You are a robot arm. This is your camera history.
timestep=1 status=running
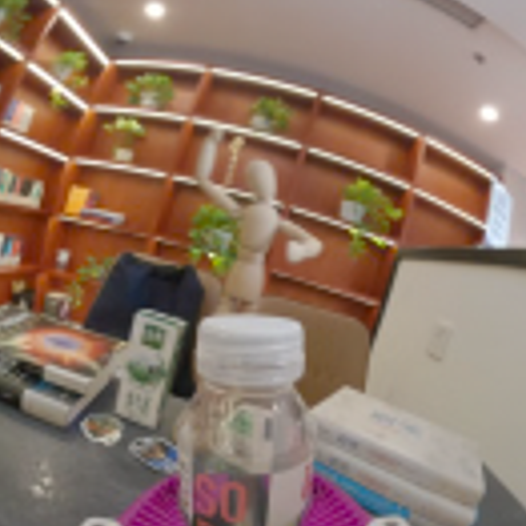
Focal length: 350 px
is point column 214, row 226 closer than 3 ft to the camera Nope.
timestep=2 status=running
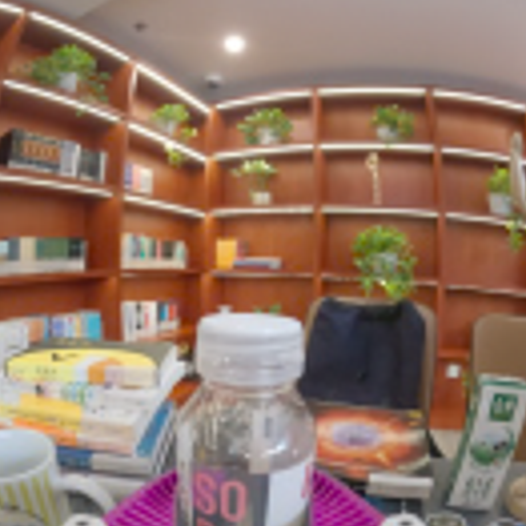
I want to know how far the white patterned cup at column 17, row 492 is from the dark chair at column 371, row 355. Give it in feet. 2.7
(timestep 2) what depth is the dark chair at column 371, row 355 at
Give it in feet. 2.7
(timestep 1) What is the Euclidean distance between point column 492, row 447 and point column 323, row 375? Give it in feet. 1.9
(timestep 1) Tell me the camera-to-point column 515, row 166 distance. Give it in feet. 6.7
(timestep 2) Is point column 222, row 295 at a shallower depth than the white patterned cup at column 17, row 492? Nope.
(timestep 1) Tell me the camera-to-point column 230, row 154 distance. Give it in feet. 7.8
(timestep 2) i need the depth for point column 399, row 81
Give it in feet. 6.8
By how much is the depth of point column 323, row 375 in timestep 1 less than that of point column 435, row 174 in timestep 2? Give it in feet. 3.3
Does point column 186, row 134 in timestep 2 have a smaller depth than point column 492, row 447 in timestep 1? Nope.
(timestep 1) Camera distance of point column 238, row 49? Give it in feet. 6.9
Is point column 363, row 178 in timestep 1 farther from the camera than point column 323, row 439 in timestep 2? Yep.
